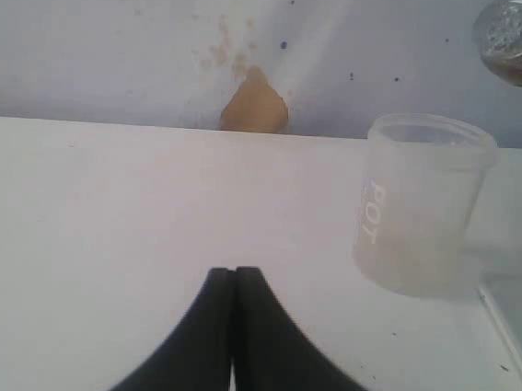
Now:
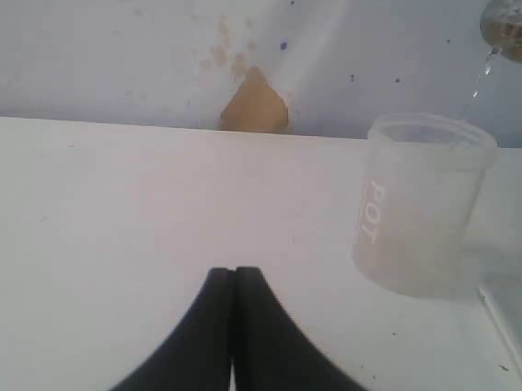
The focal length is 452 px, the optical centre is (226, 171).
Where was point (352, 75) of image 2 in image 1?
[352, 75]
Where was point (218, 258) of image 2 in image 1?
[218, 258]
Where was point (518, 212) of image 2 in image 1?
[518, 211]
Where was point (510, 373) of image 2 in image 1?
[510, 373]
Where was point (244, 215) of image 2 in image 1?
[244, 215]
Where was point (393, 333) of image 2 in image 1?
[393, 333]
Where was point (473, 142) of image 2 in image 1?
[473, 142]
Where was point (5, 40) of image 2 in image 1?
[5, 40]
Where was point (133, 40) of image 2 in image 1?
[133, 39]
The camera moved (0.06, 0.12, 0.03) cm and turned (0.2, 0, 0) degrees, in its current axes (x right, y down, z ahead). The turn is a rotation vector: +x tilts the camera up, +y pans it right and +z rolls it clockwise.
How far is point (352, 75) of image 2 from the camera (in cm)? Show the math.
Same point in image 1: (352, 75)
Lens distortion: small
Corrected for the turn = (352, 75) rotated by (-0.2, 0, 0) degrees = (352, 77)
Shift in y = 77 - 75 = 2 px, too small to triangulate
Depth ≈ 65.6 cm
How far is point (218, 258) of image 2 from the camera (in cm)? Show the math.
Same point in image 1: (218, 258)
Lens distortion: small
Corrected for the turn = (218, 258) rotated by (-0.2, 0, 0) degrees = (218, 260)
Shift in y = 260 - 258 = 2 px, too small to triangulate
Depth ≈ 42.1 cm
